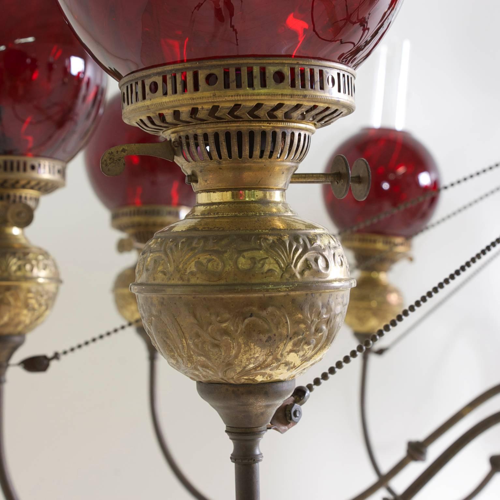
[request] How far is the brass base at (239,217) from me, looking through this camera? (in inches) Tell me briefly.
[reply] It's 19.8 inches away.
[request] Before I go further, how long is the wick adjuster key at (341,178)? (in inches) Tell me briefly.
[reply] Roughly 1.5 inches.
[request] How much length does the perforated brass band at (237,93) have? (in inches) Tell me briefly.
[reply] I make the perforated brass band at (237,93) about 3.9 inches.
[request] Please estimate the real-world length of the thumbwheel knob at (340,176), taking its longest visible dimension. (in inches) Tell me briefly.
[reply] It's about 0.8 inches long.
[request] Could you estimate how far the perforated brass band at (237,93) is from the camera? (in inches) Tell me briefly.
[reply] About 18.9 inches from the camera.
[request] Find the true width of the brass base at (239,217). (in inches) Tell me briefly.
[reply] Around 4.0 inches across.
